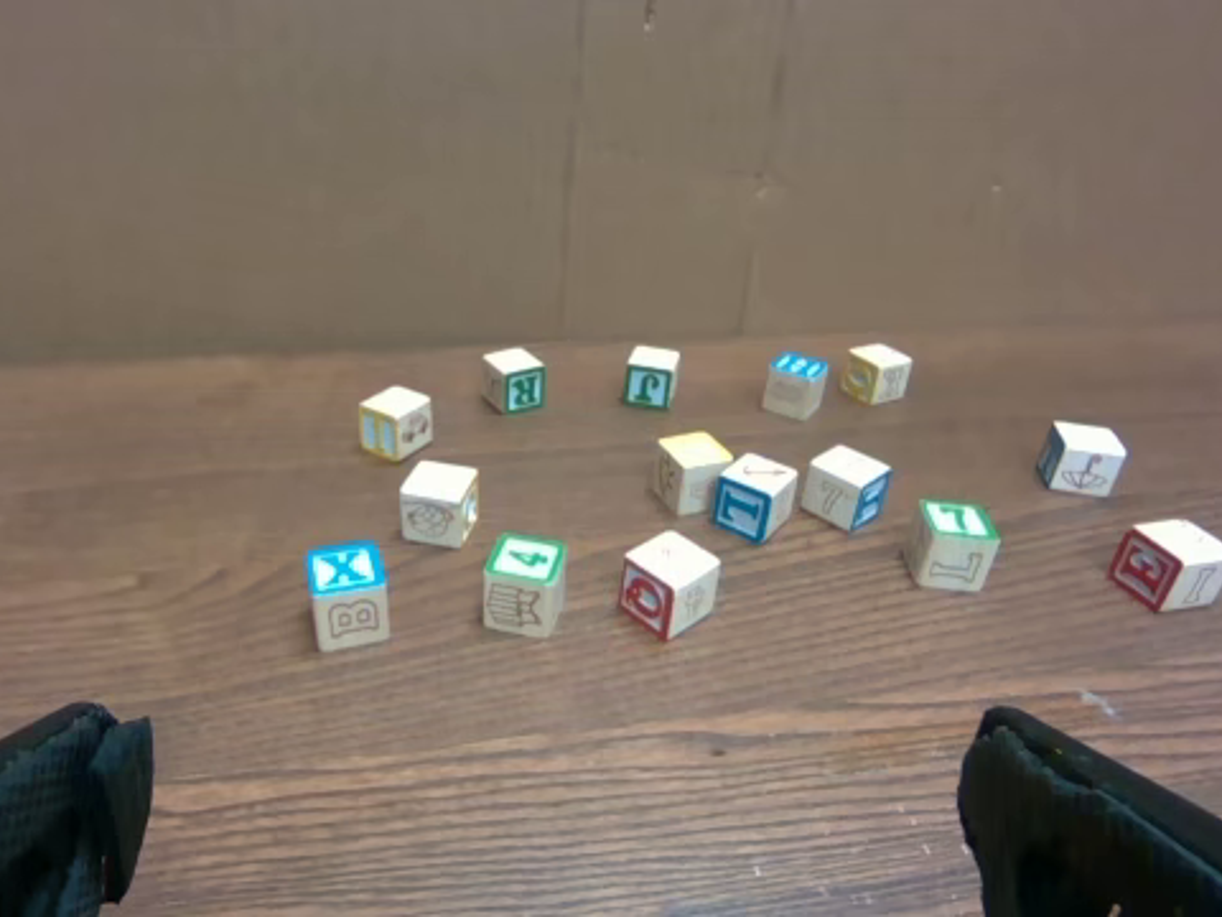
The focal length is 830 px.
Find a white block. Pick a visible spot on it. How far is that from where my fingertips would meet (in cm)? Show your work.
Where the fingertips would meet: pixel (516, 753), depth ≈ 9.5 cm
White block: pixel (439, 487), depth ≈ 40.0 cm
Ahead = object depth − fingertip depth = 40.0 − 9.5 = 30.5 cm
Right of the fingertips ≈ -4.0 cm
Down from the fingertips ≈ -2.1 cm
Total distance = √(ahead² + right² + down²) = √(30.5² + (-4.0)² + (-2.1)²) = 30.8 cm
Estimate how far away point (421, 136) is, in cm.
56.0
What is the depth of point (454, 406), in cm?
54.2
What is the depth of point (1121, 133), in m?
0.64
